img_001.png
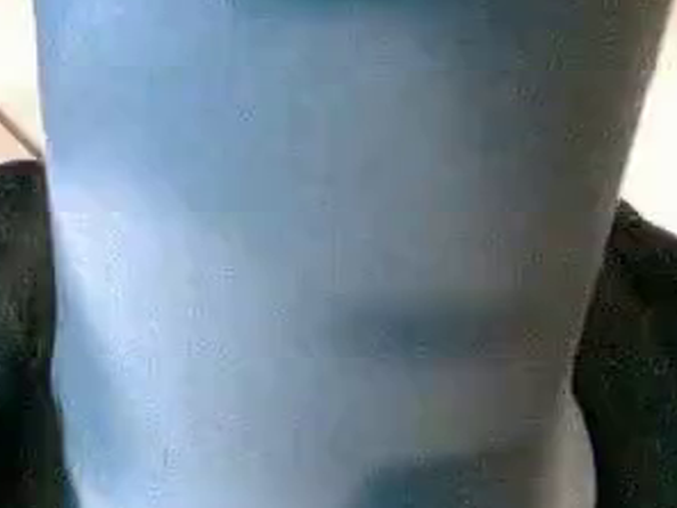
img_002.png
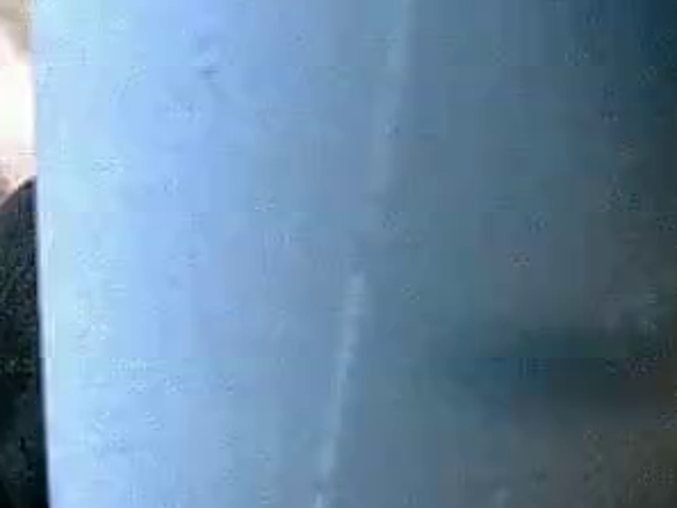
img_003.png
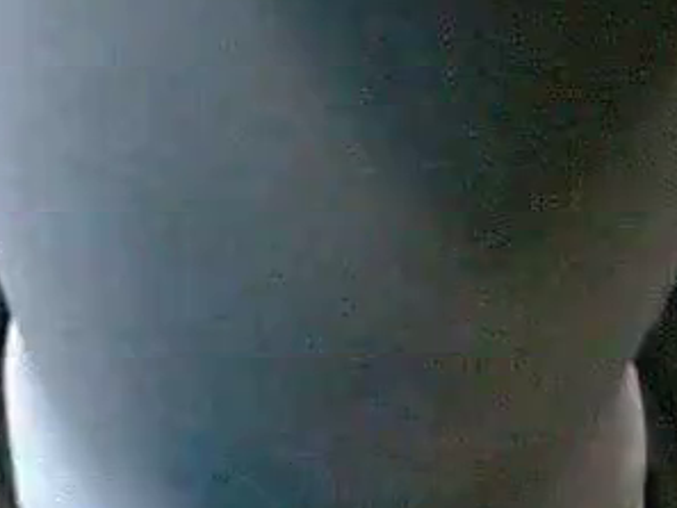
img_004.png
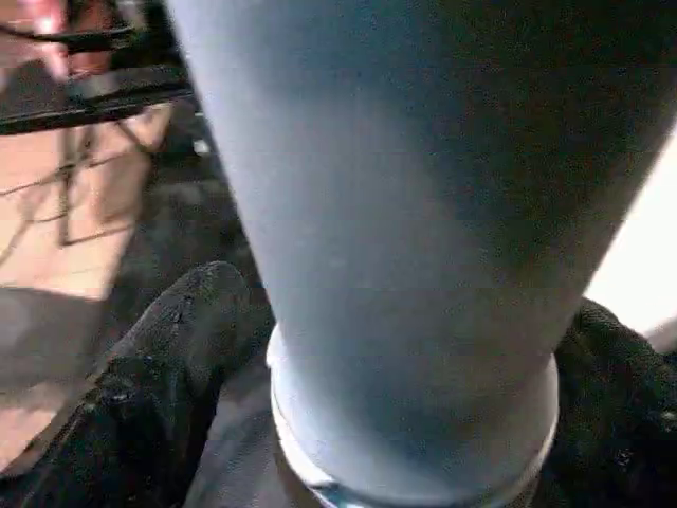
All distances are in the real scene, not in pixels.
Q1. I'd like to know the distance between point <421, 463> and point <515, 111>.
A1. Approx. 2.3 in.

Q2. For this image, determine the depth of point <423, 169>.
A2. Approx. 1.6 in.

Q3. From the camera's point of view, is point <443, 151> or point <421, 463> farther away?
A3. Point <421, 463>.

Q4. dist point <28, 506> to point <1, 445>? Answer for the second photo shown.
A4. Approx. 0.2 in.

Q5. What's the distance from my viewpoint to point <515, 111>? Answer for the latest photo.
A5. Approx. 1.4 in.

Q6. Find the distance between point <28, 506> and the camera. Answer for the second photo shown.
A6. Approx. 2.7 in.

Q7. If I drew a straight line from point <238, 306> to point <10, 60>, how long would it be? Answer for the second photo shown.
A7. Approx. 17.9 in.

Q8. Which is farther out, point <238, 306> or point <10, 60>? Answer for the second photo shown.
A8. Point <10, 60>.

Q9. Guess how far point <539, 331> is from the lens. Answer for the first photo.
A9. Approx. 2.8 in.

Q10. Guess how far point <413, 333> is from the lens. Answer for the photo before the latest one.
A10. Approx. 2.2 in.

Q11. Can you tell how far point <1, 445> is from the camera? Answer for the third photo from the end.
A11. Approx. 2.6 in.

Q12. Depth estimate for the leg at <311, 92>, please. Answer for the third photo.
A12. Approx. 1.7 in.

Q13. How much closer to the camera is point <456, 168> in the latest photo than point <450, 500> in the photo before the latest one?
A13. 1.2 in.

